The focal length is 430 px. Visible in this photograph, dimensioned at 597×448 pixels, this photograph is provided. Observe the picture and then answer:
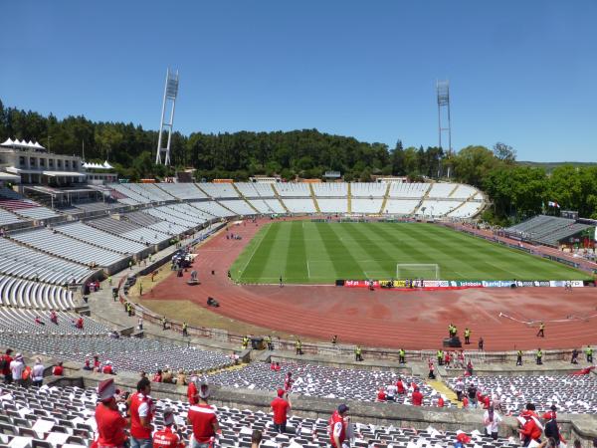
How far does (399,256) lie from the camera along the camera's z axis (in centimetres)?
5581

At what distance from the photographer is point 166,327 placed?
2923 centimetres

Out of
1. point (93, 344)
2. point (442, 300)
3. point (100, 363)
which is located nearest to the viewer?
point (100, 363)

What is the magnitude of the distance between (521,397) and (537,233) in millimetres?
62789

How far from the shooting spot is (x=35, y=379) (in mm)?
12047

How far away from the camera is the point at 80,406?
9766 millimetres

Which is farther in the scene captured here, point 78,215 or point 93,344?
point 78,215

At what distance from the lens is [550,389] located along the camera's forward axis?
17.3 metres

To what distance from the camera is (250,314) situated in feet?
112

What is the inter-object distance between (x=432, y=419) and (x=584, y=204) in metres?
80.9

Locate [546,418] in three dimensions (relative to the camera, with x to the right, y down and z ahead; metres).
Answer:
(5.92, 4.64, 10.36)

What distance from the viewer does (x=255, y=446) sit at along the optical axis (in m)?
6.40

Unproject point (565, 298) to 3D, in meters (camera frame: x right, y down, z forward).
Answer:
(23.57, 6.54, 38.31)

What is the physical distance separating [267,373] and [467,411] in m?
9.48

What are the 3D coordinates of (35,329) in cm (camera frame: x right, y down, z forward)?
(-1359, 542, 2242)

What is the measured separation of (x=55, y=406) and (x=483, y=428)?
1002cm

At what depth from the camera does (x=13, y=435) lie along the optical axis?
7016mm

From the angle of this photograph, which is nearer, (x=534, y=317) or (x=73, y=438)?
(x=73, y=438)

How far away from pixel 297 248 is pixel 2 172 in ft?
124

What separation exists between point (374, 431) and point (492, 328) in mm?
24482

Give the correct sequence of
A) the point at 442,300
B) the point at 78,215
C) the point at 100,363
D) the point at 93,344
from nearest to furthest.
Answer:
the point at 100,363
the point at 93,344
the point at 442,300
the point at 78,215

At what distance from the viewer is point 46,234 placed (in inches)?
1781

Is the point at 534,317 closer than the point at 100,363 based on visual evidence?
No
